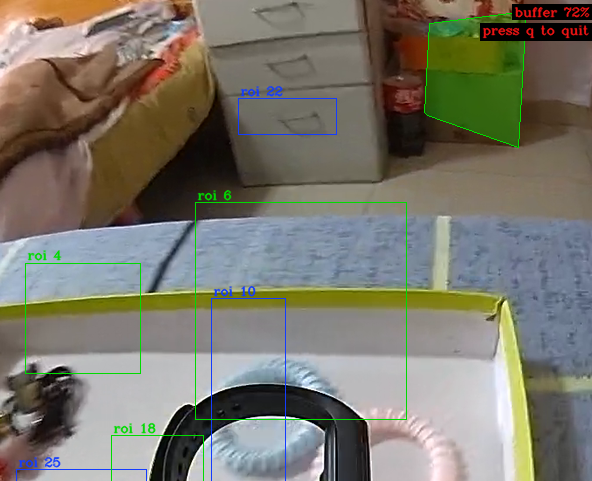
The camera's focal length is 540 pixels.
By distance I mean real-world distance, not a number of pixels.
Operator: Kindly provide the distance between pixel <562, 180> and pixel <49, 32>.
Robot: Roughly 1.58 m.
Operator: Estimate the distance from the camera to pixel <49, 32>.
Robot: Roughly 1.52 m.
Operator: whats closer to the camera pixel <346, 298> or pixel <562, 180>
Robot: Pixel <346, 298>.
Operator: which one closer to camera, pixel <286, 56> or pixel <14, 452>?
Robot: Pixel <14, 452>.
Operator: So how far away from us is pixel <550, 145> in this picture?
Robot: Roughly 1.44 m.
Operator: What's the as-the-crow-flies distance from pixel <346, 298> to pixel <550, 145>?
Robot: Roughly 1.45 m.
